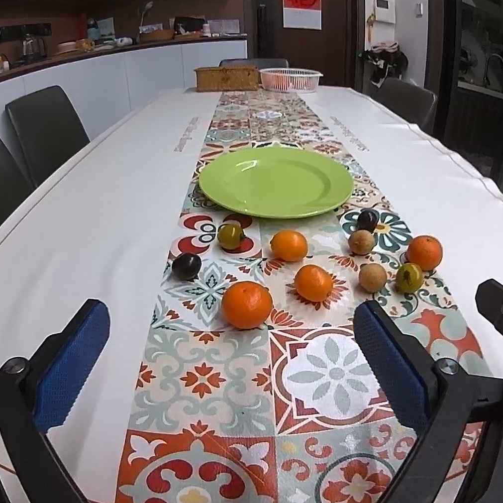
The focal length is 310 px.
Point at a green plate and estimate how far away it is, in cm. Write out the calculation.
Position in the image: (277, 182)
Edge pixels: (199, 182), (352, 182)
Apparent span = 352 - 199 = 153 px
Actual span ~ 22.0 cm
Depth = focal length * actual span / apparent span = 310 * 22.0 / 153 = 44.6 cm
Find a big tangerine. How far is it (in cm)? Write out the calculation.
Position in the image: (247, 303)
Edge pixels: (229, 322), (264, 286)
Apparent span = sqrt((264 - 229)**2 + (322 - 286)**2) = 50 px
Actual span ~ 4.0 cm
Depth = focal length * actual span / apparent span = 310 * 4.0 / 50 = 24.8 cm
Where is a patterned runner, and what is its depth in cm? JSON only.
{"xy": [274, 425], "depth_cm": 16.9}
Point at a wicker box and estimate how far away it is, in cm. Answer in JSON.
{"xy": [211, 78], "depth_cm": 117.6}
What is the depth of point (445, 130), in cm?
175.9
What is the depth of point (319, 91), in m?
1.18
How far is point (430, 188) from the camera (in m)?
0.44
